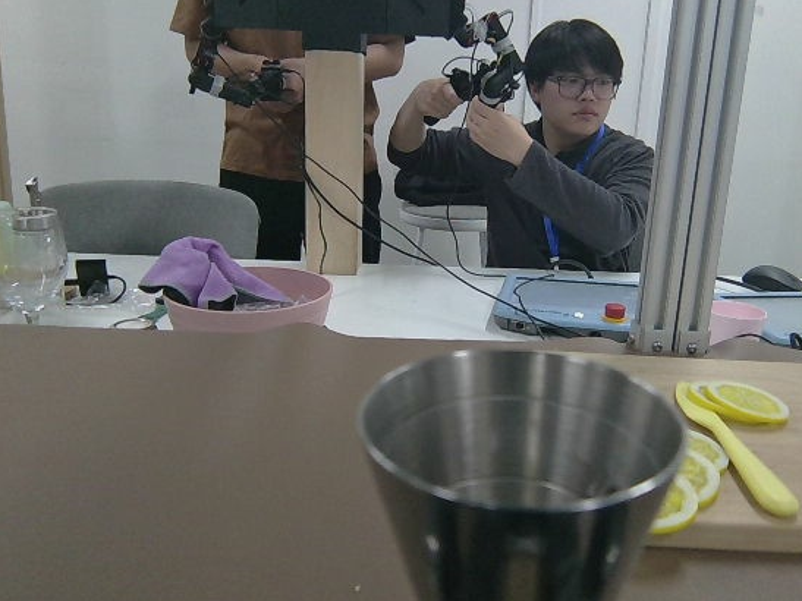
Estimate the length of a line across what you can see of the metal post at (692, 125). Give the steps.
Actual size: about 6.5 cm
Edge pixels: (660, 121), (735, 131)
Size in pixels = sqrt((735 - 660)^2 + (131 - 121)^2) = 76 px
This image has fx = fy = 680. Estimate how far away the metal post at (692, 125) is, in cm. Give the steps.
Distance = focal length * actual size / size in pixels = 680 * 6.5 / 76 = 58.2 cm
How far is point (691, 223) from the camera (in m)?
0.60
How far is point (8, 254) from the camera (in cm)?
72.2
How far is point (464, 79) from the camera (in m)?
1.26
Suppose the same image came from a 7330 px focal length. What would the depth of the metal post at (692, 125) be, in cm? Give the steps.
Distance = focal length * actual size / size in pixels = 7330 * 6.5 / 76 = 626.9 cm
